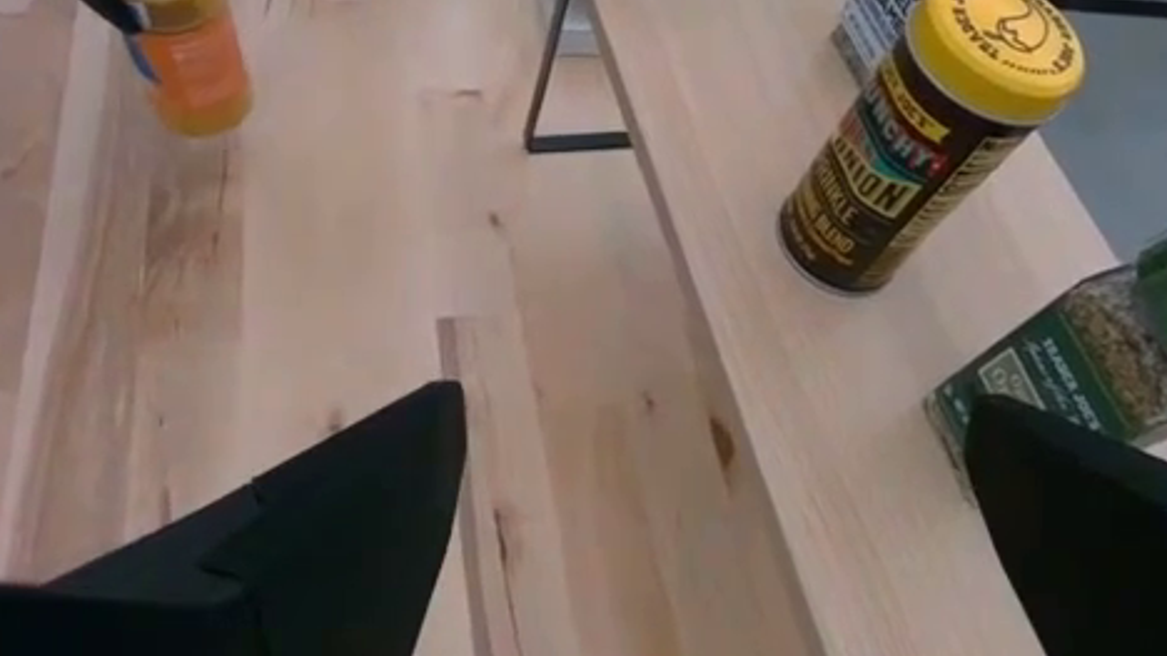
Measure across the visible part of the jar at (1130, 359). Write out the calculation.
Real size ≈ 4.4 cm
Endpoints: (1093, 278), (1165, 437)
Size in the image = √((1165 - 1093)² + (437 - 278)²) = 175 px
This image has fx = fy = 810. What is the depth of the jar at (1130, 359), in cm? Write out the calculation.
Distance from the camera = focal length × real size / size in the image = 810 × 4.4 / 175 = 20.4 cm
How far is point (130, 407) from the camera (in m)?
0.358
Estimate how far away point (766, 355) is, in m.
0.277
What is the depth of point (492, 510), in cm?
37.5
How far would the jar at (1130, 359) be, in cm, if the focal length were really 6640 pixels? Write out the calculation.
Distance from the camera = focal length × real size / size in the image = 6640 × 4.4 / 175 = 166.9 cm
